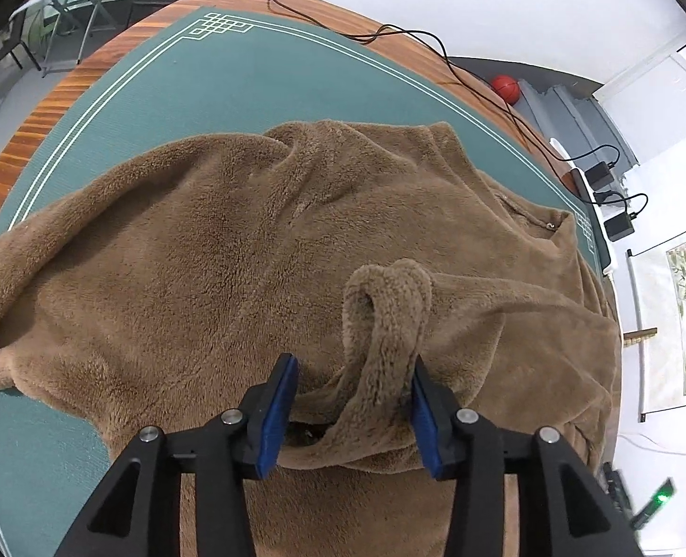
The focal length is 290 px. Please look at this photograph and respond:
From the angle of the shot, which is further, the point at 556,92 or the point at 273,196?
the point at 556,92

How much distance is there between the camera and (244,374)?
0.14 metres

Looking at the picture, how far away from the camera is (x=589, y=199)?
44.6 cm

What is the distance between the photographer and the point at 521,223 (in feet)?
0.90

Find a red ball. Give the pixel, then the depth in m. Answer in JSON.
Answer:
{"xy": [506, 88], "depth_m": 1.300}

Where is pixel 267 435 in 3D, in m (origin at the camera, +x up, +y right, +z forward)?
(-0.044, -0.022, 0.072)

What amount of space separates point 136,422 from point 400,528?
172 millimetres

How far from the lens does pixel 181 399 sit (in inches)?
4.71

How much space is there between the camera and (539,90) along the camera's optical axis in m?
1.32

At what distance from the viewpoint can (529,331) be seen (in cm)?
21.2

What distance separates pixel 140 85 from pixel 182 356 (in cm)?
24.5

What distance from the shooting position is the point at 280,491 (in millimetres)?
123

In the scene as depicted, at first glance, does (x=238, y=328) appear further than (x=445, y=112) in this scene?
No

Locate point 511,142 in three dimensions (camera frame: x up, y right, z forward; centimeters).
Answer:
(22.3, 27.1, 37.5)

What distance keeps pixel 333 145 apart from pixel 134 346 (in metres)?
0.17

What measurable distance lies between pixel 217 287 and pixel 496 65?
6.766 feet

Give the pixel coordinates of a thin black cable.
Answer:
(420,32)

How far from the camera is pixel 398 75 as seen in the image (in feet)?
1.01

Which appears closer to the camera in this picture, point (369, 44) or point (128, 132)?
point (128, 132)
